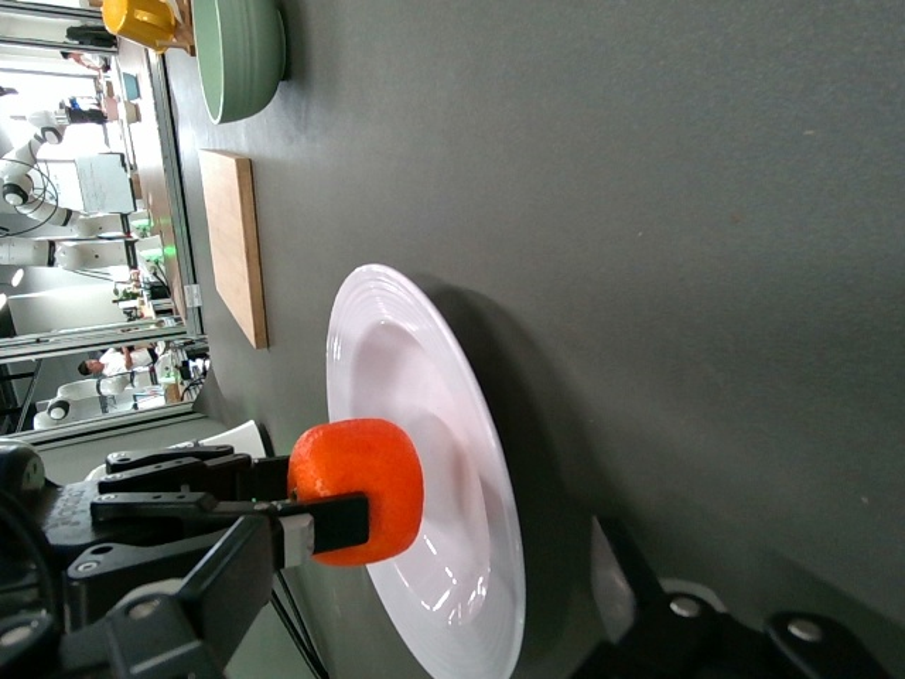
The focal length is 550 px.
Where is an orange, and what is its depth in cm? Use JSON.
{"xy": [349, 456], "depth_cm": 24.4}
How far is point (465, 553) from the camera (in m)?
0.281
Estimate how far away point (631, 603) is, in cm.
11.4
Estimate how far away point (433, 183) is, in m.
0.276
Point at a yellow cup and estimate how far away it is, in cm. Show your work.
Position in the image: (146, 21)
Edges: (105, 25), (174, 25)
Span in the image = 174 - 105 = 69 px
Real span ≈ 9.5 cm
Distance from the camera = focal length · real span / span in the image = 550 · 9.5 / 69 = 75.7 cm
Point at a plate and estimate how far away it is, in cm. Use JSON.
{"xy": [450, 593], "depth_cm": 28.5}
